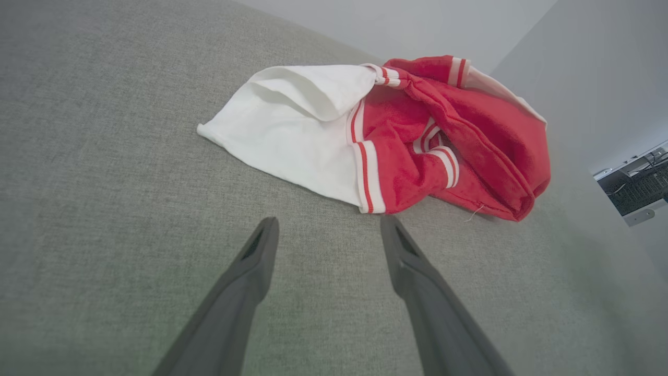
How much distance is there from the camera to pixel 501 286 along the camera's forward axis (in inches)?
8.16

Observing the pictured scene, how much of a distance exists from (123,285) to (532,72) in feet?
3.067

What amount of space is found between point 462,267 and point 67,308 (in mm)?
242

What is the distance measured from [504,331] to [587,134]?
1.113 m

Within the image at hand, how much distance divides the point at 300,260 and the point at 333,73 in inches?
5.22

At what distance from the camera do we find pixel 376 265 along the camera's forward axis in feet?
0.574

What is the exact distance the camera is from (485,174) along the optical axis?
22.4 cm

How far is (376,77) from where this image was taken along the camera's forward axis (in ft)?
0.652

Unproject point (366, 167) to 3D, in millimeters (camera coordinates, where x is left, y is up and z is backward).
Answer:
(-25, 9, -192)

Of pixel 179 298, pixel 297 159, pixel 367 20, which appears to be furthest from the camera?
pixel 367 20

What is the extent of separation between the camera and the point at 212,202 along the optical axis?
158mm

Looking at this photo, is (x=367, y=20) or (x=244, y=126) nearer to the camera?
(x=244, y=126)

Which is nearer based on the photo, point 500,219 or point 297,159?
point 297,159

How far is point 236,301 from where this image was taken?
0.220 ft

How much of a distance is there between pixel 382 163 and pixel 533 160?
0.133 meters

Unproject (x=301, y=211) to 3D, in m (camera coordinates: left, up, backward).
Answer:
(0.021, -0.021, -0.175)

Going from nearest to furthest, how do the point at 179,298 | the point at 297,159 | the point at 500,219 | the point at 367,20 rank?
the point at 179,298, the point at 297,159, the point at 500,219, the point at 367,20

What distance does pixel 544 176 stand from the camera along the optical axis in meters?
0.221

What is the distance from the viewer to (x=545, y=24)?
23.20 inches

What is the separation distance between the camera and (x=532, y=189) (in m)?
0.223

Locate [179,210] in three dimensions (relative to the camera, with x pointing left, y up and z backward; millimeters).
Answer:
(90, -18, -149)

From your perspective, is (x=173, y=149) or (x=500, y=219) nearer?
(x=173, y=149)

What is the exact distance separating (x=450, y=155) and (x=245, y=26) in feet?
0.863
